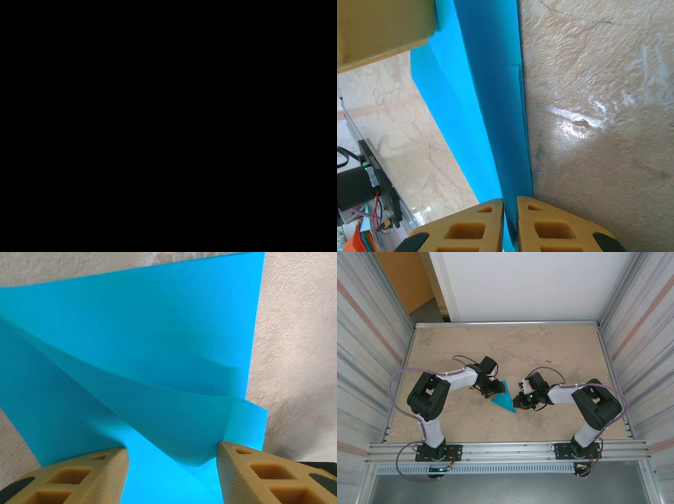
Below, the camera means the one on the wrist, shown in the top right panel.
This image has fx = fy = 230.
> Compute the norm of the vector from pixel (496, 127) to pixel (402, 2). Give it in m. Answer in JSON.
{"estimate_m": 0.054}
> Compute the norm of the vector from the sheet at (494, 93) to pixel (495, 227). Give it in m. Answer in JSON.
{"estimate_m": 0.048}
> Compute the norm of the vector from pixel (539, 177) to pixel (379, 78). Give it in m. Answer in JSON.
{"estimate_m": 0.220}
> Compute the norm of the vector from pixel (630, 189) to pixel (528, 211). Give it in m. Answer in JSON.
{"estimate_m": 0.033}
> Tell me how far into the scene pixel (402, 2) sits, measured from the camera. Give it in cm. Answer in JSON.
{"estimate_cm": 7.3}
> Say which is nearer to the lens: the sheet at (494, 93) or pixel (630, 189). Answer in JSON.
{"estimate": "pixel (630, 189)"}
